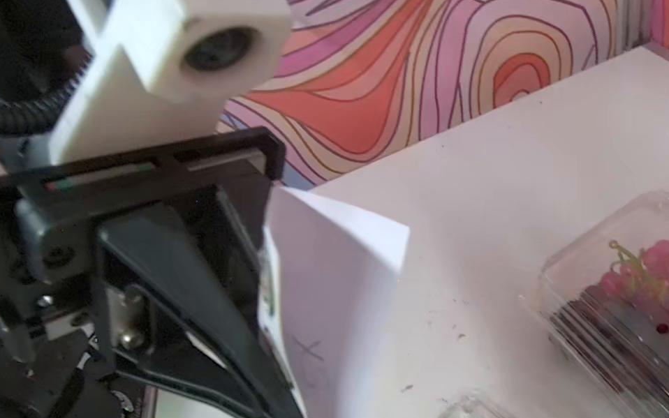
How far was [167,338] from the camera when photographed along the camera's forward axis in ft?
0.607

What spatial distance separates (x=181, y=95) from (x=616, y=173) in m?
0.480

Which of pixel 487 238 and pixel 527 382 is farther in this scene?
pixel 487 238

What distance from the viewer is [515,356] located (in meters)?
0.371

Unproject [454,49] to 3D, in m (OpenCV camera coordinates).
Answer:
(0.175, -0.212, 0.663)

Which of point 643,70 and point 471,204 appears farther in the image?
point 643,70

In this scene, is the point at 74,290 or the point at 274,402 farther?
the point at 74,290

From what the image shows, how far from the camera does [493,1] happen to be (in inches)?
24.83

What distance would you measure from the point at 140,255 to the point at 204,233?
0.029 metres

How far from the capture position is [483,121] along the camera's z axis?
627 mm

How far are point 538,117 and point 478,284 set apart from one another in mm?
272

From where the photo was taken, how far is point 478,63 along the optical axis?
2.219 ft

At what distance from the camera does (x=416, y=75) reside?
2.224 feet

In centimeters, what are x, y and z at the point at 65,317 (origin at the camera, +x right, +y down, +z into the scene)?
(-9.4, 3.8, 19.7)

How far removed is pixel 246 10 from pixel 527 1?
2.063ft

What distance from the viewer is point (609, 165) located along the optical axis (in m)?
0.480

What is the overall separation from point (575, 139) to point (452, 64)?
0.721 ft

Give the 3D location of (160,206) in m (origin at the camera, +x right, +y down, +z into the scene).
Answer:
(-0.053, 0.000, 0.169)

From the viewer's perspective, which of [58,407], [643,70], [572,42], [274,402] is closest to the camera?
[274,402]

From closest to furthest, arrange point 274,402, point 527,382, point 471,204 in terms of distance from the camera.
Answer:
point 274,402 → point 527,382 → point 471,204

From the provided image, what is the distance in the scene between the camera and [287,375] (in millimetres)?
146

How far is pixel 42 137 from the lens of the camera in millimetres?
180

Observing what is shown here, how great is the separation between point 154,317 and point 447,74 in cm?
59.4
